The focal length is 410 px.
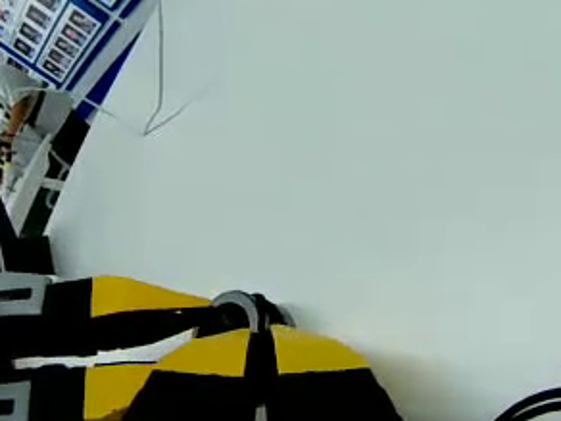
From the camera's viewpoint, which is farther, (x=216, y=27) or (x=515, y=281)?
(x=216, y=27)

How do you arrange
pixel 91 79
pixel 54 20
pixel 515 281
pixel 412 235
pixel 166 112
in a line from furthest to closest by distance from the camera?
pixel 91 79
pixel 54 20
pixel 166 112
pixel 412 235
pixel 515 281

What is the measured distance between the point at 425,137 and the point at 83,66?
3.47m

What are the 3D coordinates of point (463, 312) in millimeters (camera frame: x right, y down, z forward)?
(51, 30, 104)

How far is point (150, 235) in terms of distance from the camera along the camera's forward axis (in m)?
0.28

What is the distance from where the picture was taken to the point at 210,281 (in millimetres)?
200

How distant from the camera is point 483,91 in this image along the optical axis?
12.8cm

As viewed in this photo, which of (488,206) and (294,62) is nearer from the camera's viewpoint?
(488,206)

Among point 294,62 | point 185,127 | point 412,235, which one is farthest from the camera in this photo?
point 185,127

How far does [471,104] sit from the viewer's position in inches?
5.12

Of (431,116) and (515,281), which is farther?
(431,116)

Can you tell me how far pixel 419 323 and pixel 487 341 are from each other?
0.073 feet

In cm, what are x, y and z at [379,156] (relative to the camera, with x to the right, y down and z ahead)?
(3.9, -2.0, 15.4)

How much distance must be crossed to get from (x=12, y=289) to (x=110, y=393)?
7.1 centimetres

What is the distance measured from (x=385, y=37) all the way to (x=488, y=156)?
0.315ft

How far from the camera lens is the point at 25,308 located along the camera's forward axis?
0.14 metres

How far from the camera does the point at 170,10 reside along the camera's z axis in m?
0.70

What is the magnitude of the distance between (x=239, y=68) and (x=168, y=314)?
0.708ft

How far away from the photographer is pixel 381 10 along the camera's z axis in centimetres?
19.4

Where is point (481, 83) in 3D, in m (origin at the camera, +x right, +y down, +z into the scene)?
(0.074, -0.043, 0.130)

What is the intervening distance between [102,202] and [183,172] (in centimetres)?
17.6

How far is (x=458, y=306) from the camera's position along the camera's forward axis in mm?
106

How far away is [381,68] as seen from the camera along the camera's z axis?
6.88 inches
